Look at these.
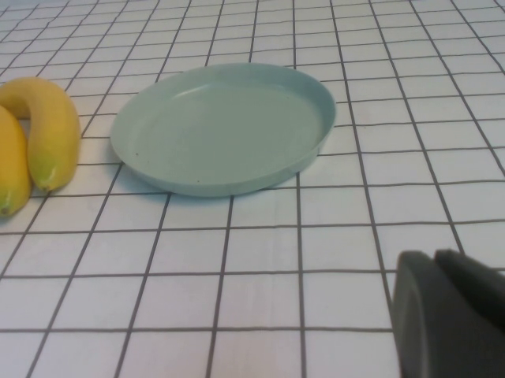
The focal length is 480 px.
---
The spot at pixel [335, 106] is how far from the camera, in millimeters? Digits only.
401
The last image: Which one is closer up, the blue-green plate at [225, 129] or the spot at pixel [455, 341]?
spot at pixel [455, 341]
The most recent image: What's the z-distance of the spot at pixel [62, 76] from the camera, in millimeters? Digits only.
540
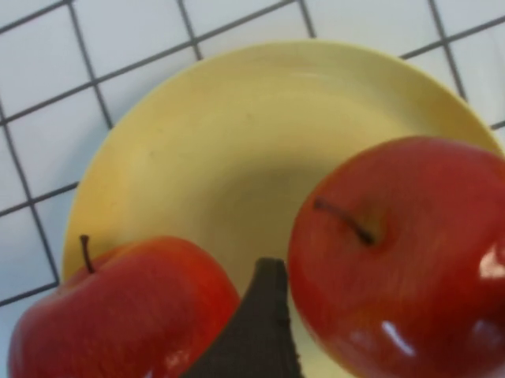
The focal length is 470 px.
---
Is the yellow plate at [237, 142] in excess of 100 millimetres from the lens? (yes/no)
yes
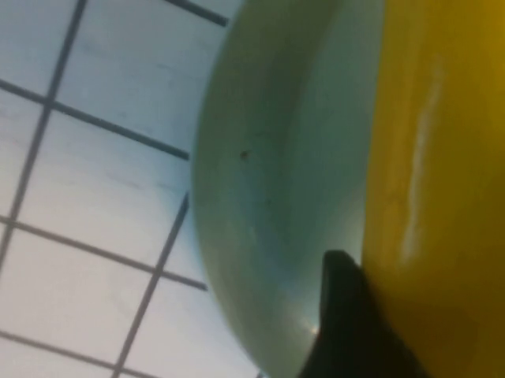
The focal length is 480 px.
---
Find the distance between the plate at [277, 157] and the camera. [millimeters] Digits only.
157
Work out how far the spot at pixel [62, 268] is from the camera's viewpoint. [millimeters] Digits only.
171
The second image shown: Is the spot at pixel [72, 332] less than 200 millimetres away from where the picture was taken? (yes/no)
yes
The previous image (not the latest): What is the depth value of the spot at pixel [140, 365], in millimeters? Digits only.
140
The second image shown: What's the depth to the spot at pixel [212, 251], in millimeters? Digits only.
217
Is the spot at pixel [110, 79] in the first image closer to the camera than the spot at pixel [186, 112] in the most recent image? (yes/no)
no
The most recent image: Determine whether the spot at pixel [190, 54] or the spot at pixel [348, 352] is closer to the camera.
spot at pixel [348, 352]
